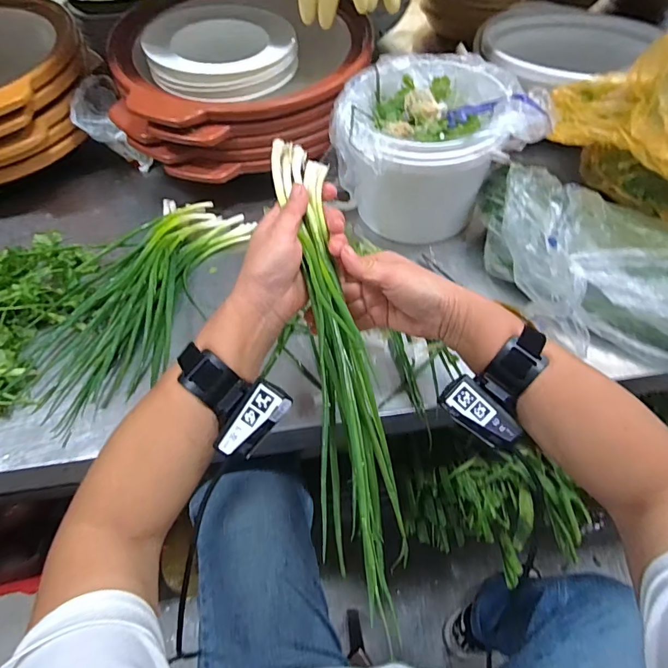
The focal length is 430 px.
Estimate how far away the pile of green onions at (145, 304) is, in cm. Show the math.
Edges: (211, 202), (45, 420)
Physical span ≈ 34.3 cm
Span in pixels = √((211 − 45)² + (420 − 202)²) = 274 px
Depth = focal length × physical span ÷ span in pixels = 430 × 34.3 ÷ 274 = 53.8 cm
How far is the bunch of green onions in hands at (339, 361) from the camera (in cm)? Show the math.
Edges: (323, 164), (387, 638)
Physical span ≈ 40.8 cm
Span in pixels = √((387 − 323)² + (638 − 164)²) = 478 px
Depth = focal length × physical span ÷ span in pixels = 430 × 40.8 ÷ 478 = 36.7 cm
